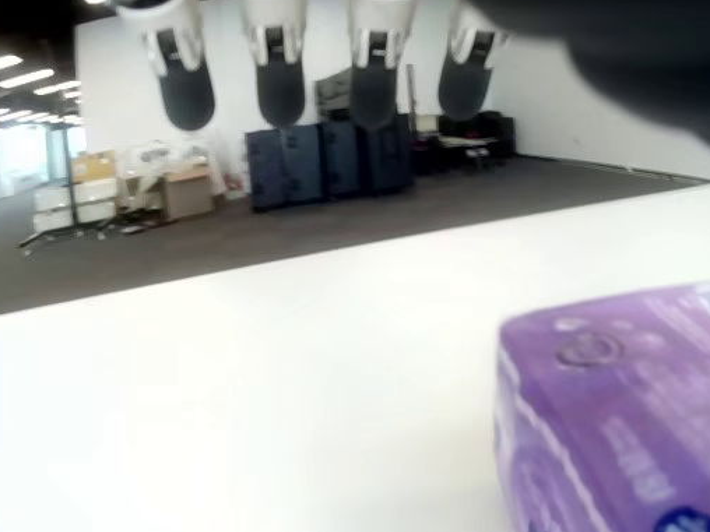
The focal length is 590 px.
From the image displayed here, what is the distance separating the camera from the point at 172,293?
506mm

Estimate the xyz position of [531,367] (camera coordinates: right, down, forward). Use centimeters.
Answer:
(4.3, 2.5, 13.7)

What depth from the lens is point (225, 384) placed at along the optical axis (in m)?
0.30

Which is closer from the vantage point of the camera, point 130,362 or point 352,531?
point 352,531

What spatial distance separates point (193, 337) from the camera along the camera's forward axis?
0.39m

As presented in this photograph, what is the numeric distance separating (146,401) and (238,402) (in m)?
0.06

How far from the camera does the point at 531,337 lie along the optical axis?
151mm

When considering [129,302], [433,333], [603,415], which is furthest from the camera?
[129,302]

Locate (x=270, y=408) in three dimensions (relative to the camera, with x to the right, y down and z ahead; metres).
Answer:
(-0.040, 0.067, 0.271)

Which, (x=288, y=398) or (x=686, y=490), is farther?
(x=288, y=398)

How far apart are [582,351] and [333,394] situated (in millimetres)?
164

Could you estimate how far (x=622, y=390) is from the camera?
11.2cm

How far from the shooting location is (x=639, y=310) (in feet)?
0.49

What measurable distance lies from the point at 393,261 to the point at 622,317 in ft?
1.25

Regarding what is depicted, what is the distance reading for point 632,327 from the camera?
141 millimetres

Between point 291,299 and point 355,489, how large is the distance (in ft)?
0.86

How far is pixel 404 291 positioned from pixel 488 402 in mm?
191

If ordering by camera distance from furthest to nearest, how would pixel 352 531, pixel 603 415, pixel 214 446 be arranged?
1. pixel 214 446
2. pixel 352 531
3. pixel 603 415

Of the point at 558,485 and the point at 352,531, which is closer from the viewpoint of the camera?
the point at 558,485

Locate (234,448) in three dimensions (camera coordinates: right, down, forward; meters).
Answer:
(-0.051, 0.078, 0.236)

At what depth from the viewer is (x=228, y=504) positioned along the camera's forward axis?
0.641 ft

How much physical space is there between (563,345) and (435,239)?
45.2 cm

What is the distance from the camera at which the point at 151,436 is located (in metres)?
0.25
